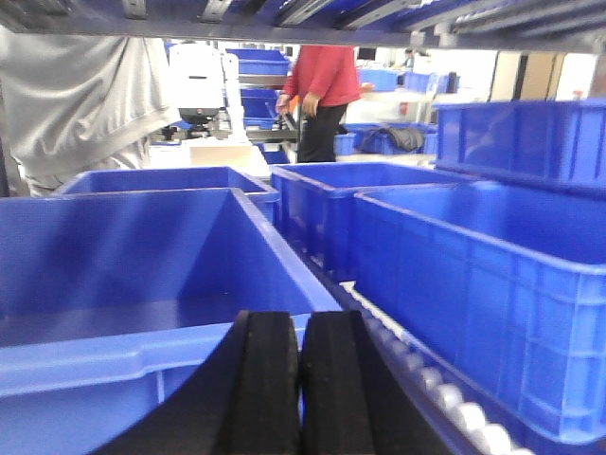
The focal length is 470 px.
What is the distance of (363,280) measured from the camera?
78.1cm

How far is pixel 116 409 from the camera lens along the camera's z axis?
9.76 inches

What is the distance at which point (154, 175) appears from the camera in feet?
3.265

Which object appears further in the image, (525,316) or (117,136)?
(117,136)

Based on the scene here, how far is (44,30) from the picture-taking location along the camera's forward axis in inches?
35.61

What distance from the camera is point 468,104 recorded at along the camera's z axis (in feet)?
3.371

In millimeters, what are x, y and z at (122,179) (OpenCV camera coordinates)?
(-346, -54, 956)

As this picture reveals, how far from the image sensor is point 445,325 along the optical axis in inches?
21.46

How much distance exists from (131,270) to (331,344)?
0.630m

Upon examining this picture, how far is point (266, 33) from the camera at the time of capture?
1.047 m

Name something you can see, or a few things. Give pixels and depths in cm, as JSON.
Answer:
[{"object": "roller rail", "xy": [426, 384], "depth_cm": 49.3}, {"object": "empty blue bin", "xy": [115, 355], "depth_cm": 23.3}]

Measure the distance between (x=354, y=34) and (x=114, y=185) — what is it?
62.5 centimetres

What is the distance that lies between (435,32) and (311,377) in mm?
1155

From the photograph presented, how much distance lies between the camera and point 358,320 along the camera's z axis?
0.110 metres

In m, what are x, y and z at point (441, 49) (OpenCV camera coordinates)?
(0.335, -0.354, 1.068)

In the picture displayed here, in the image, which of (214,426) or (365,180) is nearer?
(214,426)

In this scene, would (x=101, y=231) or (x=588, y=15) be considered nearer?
(x=101, y=231)

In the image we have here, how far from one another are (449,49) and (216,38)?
52.2 cm
